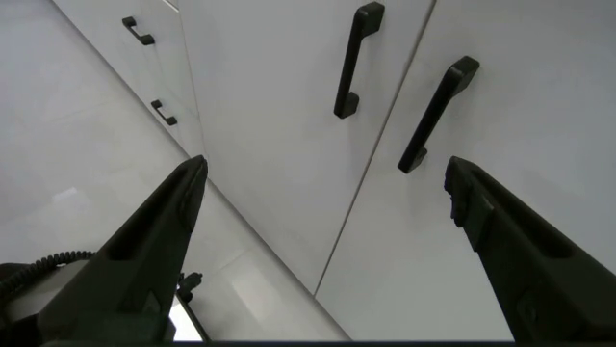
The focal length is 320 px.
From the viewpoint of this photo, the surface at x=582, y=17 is 14.2 centimetres away.
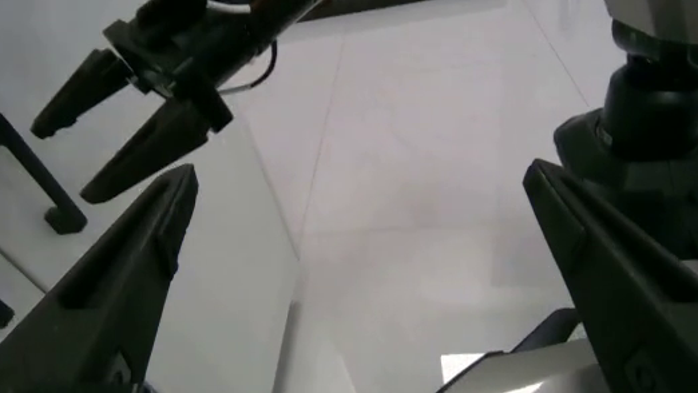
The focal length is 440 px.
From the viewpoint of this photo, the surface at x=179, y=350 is 46.6 centimetres away.
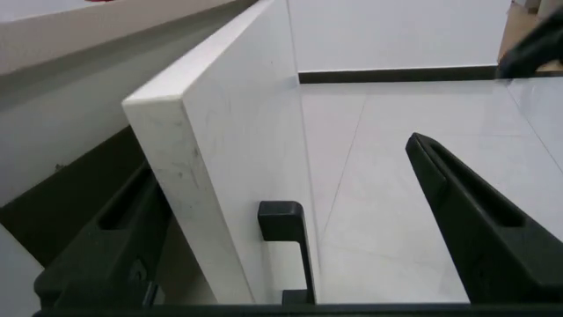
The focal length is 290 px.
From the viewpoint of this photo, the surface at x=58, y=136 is 17.2 centimetres away.
